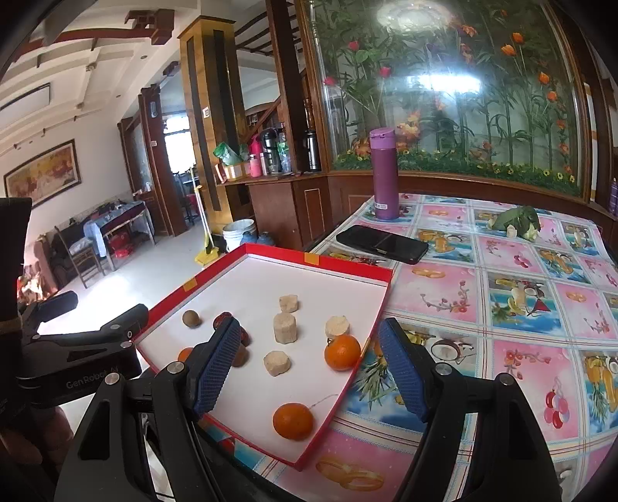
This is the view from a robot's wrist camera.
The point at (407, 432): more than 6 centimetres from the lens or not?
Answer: yes
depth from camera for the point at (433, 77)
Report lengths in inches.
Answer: about 35.9 inches
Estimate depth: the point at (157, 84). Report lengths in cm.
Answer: about 226.0 centimetres
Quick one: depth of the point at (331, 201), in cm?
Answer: about 160.4 centimetres
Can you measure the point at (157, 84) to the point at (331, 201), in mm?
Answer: about 3289 millimetres
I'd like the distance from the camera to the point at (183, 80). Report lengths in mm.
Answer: about 1659 millimetres
